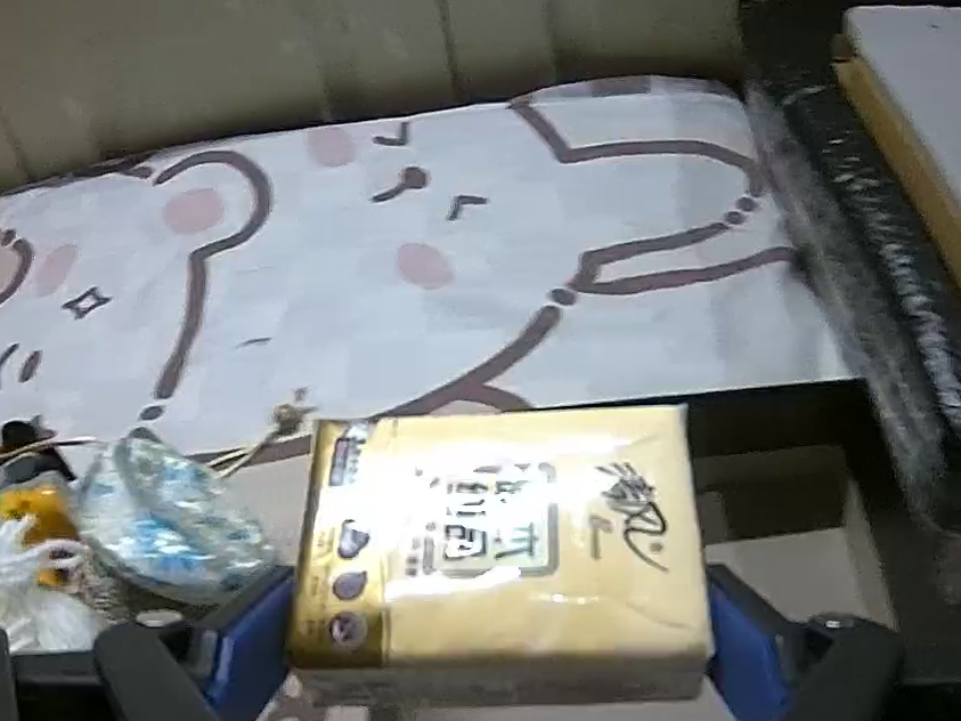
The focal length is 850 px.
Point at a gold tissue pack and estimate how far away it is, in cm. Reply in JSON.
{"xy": [499, 540], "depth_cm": 13.3}
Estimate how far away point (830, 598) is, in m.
0.330
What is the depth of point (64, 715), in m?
0.078
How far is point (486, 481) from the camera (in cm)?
14.0
